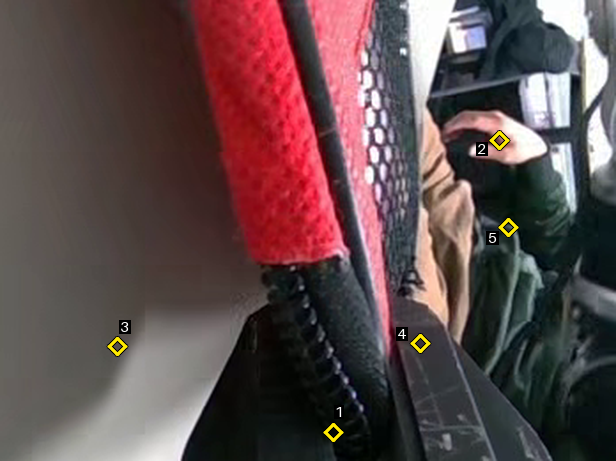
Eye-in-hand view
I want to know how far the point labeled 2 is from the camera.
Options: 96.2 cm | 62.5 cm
96.2 cm
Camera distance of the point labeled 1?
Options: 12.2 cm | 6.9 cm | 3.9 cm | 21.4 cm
6.9 cm
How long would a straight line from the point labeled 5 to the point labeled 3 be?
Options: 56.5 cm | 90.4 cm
90.4 cm
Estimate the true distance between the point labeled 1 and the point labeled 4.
1.5 cm
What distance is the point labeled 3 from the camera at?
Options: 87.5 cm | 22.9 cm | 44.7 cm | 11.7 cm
11.7 cm
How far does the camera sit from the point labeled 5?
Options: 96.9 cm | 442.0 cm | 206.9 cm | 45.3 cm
96.9 cm
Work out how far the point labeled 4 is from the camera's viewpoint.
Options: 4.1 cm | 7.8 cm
7.8 cm
